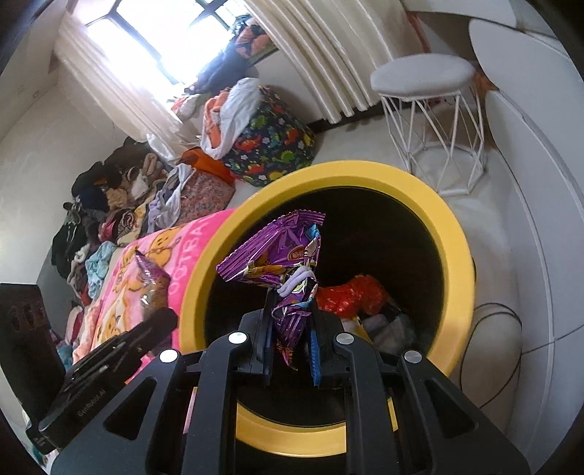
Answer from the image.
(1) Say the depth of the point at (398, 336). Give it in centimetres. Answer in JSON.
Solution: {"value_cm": 26}
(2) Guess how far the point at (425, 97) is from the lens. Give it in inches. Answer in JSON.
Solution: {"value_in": 16}
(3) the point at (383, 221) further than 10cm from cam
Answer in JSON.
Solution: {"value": true}
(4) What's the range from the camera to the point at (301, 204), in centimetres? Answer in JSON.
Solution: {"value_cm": 26}
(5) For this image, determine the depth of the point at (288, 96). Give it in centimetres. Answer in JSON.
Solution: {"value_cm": 119}
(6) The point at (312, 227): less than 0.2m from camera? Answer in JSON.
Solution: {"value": true}
